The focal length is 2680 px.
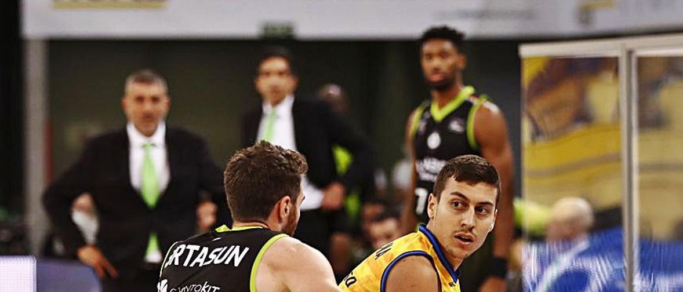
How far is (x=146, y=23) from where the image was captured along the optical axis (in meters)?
18.8

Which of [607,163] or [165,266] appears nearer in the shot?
[165,266]

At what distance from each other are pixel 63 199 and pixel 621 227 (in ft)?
12.9

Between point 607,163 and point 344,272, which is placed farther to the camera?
point 344,272

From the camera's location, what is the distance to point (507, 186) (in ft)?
44.3

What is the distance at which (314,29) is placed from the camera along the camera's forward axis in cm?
1930

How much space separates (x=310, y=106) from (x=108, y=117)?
6818mm

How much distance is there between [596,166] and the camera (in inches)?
512

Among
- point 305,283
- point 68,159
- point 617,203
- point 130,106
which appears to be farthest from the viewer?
point 68,159

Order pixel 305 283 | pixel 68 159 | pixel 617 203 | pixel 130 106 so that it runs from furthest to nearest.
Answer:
pixel 68 159
pixel 130 106
pixel 617 203
pixel 305 283

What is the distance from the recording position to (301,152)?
15.9 meters

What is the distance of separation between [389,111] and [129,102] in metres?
9.29

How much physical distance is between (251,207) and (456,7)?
10.8 m

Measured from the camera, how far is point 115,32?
18737 millimetres

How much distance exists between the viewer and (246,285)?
26.4 feet

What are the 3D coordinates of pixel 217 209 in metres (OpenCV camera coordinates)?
(-0.69, 0.35, 14.93)

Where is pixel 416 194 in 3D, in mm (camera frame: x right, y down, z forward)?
(395, 258, 14124)

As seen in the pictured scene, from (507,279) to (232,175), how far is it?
5770mm

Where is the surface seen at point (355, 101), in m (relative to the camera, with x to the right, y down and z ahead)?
(0.13, -0.41, 24.69)

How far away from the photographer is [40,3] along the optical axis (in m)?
18.3

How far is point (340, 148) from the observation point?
1725 centimetres

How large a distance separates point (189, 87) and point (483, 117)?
10.3 m

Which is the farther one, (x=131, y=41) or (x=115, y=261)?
(x=131, y=41)
